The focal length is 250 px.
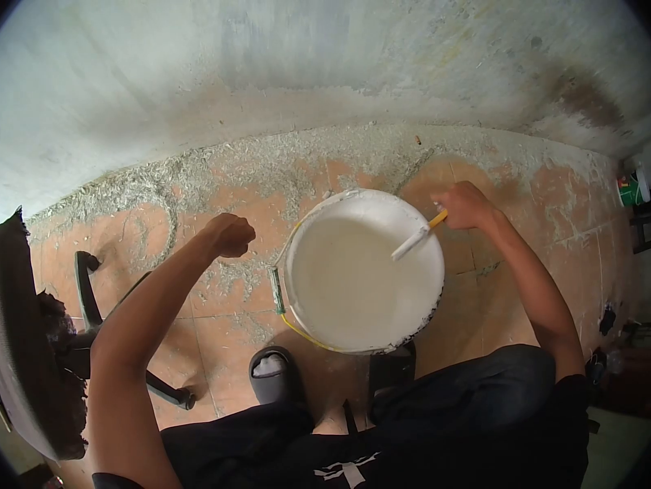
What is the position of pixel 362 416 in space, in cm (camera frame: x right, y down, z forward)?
(10.0, 46.5, 55.3)

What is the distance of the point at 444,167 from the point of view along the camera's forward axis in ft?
2.247

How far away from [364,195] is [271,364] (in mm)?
415

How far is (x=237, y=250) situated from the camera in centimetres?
43.9

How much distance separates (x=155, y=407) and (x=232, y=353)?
0.347m

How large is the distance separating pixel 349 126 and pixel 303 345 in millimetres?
610

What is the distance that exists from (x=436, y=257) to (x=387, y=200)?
5.52 inches

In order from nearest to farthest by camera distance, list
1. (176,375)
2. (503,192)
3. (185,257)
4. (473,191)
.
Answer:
1. (185,257)
2. (473,191)
3. (176,375)
4. (503,192)

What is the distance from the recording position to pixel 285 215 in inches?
24.38

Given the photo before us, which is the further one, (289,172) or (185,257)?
(289,172)

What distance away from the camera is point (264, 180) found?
0.627m

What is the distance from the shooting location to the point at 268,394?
1.626 feet

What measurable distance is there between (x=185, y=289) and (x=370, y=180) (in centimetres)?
52.8

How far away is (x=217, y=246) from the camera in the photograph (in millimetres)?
378

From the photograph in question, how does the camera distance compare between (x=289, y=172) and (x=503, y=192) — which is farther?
(x=503, y=192)

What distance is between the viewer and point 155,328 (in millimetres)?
223

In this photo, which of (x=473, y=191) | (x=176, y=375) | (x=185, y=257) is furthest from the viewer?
(x=176, y=375)

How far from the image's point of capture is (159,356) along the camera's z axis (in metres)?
0.524

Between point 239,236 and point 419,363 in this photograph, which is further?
point 419,363

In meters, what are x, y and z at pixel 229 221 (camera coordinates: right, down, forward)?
(-0.169, -0.039, 0.417)

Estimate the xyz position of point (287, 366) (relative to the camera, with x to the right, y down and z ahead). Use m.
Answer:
(-0.086, 0.279, 0.521)

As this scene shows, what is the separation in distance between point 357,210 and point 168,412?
76.1cm

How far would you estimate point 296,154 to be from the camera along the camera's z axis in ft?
2.126
